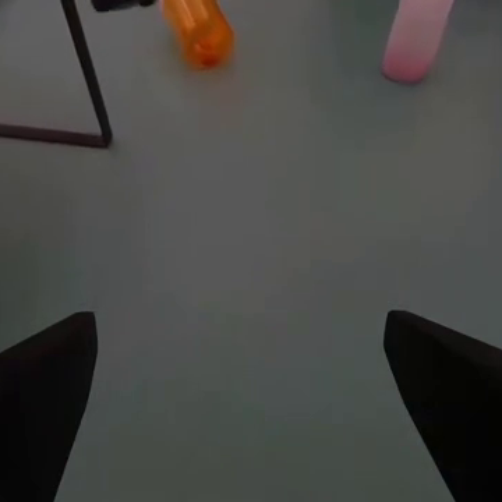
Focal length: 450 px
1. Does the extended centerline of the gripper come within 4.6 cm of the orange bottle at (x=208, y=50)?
No
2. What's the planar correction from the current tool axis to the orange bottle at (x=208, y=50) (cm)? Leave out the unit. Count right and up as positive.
-0.6, 8.3
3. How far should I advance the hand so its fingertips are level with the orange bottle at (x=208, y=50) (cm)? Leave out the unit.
26.4
